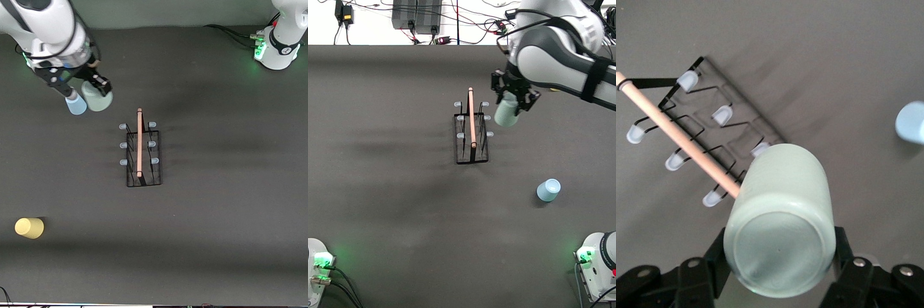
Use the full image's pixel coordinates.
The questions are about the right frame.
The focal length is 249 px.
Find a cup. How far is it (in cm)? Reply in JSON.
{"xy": [779, 221], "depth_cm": 12.0}
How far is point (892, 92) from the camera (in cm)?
47.9
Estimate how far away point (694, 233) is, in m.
0.551
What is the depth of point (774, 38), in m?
0.444
